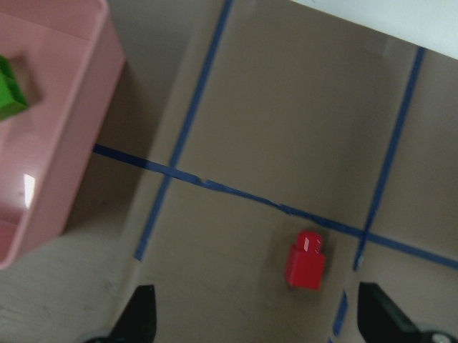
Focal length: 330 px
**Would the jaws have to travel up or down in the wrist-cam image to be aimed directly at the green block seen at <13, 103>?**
up

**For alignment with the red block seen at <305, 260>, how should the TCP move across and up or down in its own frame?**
right: 67 millimeters, down: 54 millimeters

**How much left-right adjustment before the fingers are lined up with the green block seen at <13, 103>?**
left: 238 millimeters

